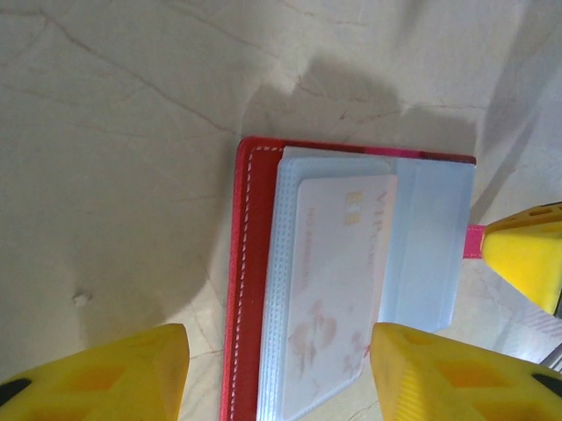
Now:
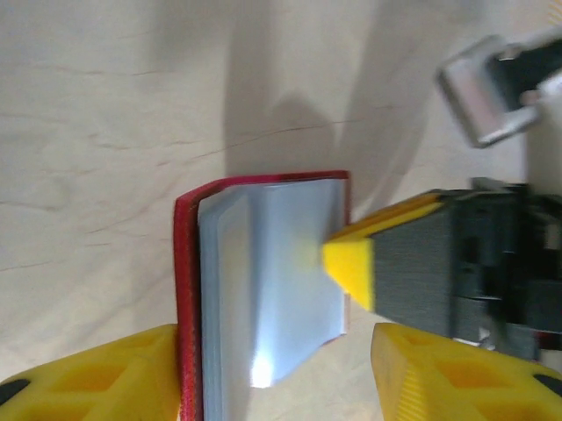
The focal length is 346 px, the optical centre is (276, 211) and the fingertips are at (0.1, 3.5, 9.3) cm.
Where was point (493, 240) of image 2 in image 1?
out of view
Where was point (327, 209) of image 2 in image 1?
[459, 193]
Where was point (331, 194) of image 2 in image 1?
[464, 178]
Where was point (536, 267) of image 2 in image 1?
out of view
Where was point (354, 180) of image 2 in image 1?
[476, 168]
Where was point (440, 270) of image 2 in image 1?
out of view
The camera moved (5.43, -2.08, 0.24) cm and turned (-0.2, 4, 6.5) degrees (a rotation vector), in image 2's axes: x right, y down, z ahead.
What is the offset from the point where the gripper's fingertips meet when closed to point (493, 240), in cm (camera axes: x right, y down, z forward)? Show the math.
In image 1: out of view, so can't triangulate
Estimated depth ~ 13.6 cm
Right of the camera = (x - centre x) * depth / focal length = (493 - 276) * 13.6 / 346 = 8.5 cm
Down from the camera = (y - centre y) * depth / focal length = (240 - 211) * 13.6 / 346 = 1.1 cm
From the fingertips = (right, down, depth) - fingertips = (8.5, 1.1, 13.6) - (0.1, 3.5, 9.3) = (8.4, -2.4, 4.3) cm
Is that point where the fingertips would close? no
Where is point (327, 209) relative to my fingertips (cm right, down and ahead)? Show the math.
In image 1: (459, 193)
Lens distortion: small
Corrected for the turn = (459, 193) rotated by (0.2, -4, -6.5) degrees = (426, 174)
Parallax in x = 426 - 327 = 99 px
Pixels from centre = 426 - 276 = 150 px
Depth = (focal length * move right - pixels from centre * move ahead) / parallax = (346 * 5.43 - 150 * 0.24) / 99 = (1878.78 - 36) / 99 = 1842.78 / 99 = 18.6 cm
Right of the camera = (x - centre x) * depth / focal length = (327 - 276) * 18.6 / 346 = 2.7 cm
Down from the camera = (y - centre y) * depth / focal length = (209 - 211) * 18.6 / 346 = -0.1 cm
From the fingertips = (right, down, depth) - fingertips = (2.7, -0.1, 18.6) - (0.1, 3.5, 9.3) = (2.6, -3.6, 9.3) cm
Is that point where the fingertips would close? no
